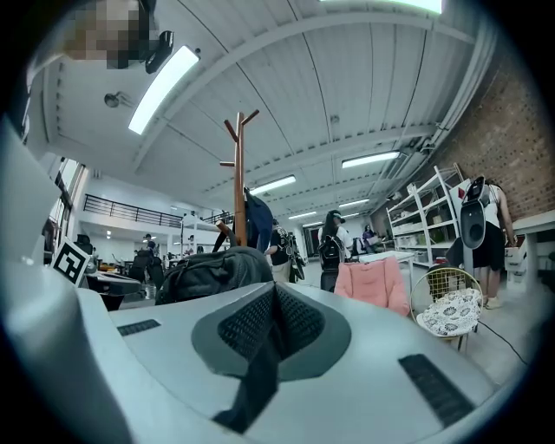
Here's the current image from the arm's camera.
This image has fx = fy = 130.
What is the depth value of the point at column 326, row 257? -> About 161 cm.
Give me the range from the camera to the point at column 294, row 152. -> Roughly 247 cm.
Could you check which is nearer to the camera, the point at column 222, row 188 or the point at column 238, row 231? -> The point at column 238, row 231 is in front.
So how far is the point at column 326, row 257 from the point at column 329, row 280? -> About 29 cm, straight-line.
